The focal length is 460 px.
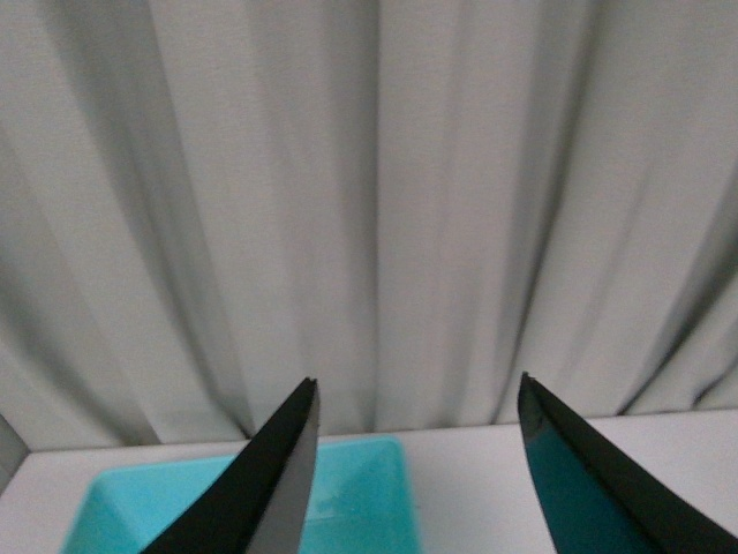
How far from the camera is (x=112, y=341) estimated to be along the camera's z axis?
0.365 metres

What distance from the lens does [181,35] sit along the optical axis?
250 millimetres

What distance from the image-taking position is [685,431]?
49.5cm

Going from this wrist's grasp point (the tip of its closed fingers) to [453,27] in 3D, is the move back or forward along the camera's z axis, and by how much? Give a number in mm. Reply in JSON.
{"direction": "forward", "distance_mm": 146}

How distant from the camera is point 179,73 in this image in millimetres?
259

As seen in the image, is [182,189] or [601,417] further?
[601,417]

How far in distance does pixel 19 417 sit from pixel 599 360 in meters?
0.557

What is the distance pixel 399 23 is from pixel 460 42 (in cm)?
3.6

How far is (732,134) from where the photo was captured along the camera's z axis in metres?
0.294

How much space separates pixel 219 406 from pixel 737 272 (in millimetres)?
464

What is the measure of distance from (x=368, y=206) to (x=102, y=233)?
177 mm

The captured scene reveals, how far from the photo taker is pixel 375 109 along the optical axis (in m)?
0.285

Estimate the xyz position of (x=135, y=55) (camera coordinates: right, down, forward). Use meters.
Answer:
(-0.139, -0.135, 0.271)

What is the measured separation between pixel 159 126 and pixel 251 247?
3.77 inches

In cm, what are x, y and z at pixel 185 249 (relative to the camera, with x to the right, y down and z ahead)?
(-13.4, -2.5, 33.6)

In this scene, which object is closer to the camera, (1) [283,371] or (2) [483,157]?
(2) [483,157]

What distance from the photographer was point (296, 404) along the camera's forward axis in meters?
0.088

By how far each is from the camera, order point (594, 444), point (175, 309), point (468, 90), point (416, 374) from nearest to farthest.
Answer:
point (594, 444) → point (468, 90) → point (175, 309) → point (416, 374)

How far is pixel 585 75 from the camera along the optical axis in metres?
0.291

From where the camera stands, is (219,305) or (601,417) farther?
(601,417)

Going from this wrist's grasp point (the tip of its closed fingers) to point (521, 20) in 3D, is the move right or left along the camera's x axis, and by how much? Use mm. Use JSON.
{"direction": "right", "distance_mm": 75}

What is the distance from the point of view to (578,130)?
0.996 feet

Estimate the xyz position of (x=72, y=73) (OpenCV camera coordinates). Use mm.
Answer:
(-168, -119, 258)

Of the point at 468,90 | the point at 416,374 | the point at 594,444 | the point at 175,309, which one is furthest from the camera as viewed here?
the point at 416,374

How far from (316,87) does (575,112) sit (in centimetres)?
17.1

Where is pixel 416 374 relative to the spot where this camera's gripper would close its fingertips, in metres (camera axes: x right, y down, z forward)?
(0.035, 0.062, 0.322)

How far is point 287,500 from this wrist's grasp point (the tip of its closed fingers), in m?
0.037
